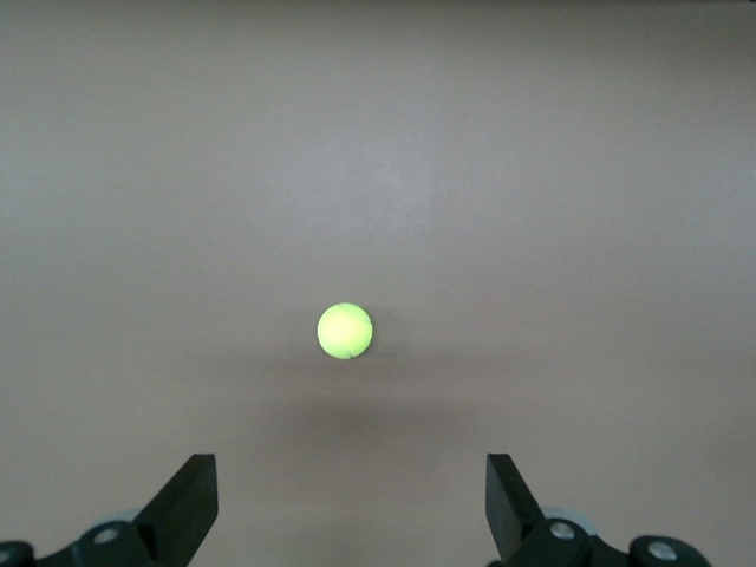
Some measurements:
> I'd like to know the width of the tennis ball. Answer in meters.
0.068 m.
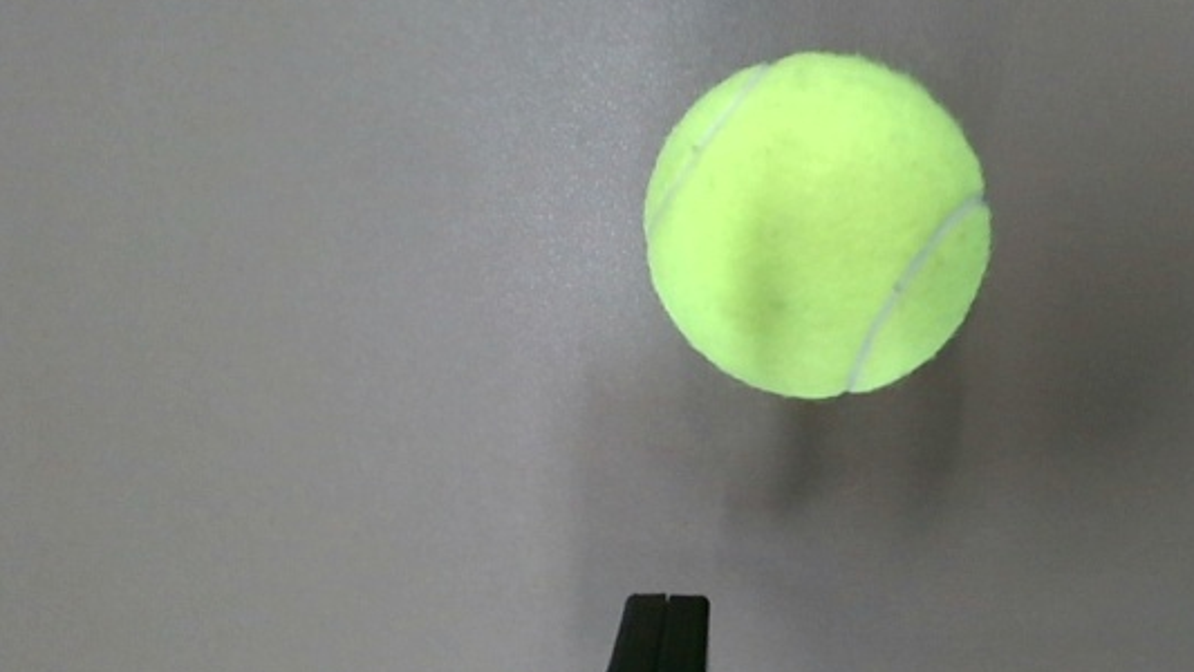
> I'd like to know the width of the ball. Answer in meters.
0.063 m.
